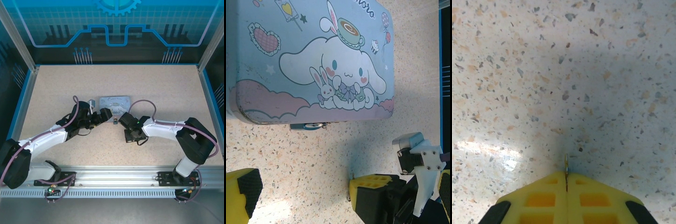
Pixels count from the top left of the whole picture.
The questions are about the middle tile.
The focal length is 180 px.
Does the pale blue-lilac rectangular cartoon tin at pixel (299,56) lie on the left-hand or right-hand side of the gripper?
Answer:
left
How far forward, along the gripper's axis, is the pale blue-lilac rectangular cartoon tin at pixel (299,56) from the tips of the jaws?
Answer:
Looks like 60 millimeters.
